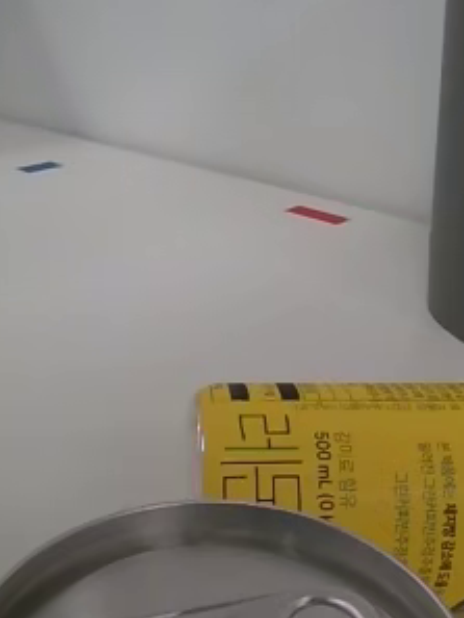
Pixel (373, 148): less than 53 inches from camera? Yes.
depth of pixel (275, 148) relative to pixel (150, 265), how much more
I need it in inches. About 6.9 inches.
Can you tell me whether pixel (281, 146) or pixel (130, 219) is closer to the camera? Pixel (130, 219).
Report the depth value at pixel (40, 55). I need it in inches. About 32.0 inches.
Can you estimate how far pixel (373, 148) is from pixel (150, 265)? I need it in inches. About 8.4 inches.
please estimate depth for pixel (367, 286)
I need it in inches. About 18.5 inches.
